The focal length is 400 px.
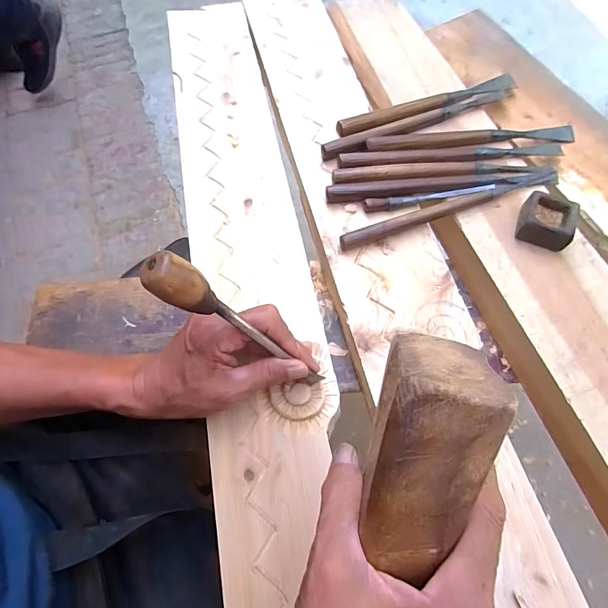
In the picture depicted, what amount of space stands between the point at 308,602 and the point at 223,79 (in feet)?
1.888

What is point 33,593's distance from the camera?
28.5 centimetres

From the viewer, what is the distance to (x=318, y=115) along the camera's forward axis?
50.8cm

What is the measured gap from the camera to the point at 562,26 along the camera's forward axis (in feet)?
4.630

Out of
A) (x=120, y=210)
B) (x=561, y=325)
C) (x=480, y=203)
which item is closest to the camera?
(x=561, y=325)

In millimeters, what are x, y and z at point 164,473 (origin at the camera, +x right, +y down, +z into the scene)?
(-156, 190, 444)

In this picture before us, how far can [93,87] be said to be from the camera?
142.5 centimetres

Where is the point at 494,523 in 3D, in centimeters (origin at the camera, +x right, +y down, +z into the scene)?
(8.2, 9.5, 17.1)

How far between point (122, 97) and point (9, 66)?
1.565 feet

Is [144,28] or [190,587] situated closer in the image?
[190,587]

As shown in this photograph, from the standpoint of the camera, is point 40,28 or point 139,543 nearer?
point 139,543

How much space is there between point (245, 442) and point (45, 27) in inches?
58.20

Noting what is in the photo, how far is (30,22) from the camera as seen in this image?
3.915 feet

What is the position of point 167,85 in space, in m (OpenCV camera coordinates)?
(-0.479, -0.767, 1.391)

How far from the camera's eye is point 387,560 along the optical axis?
178mm

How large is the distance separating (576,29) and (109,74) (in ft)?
5.481

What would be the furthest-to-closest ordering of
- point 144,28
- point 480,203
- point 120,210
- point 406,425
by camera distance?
point 144,28, point 120,210, point 480,203, point 406,425

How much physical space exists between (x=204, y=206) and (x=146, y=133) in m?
1.078

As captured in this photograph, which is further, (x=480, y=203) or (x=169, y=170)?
(x=169, y=170)

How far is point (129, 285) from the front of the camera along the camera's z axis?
46.8cm

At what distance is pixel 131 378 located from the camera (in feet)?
1.056

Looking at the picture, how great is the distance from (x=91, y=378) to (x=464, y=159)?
441 millimetres

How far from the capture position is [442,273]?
41.2cm
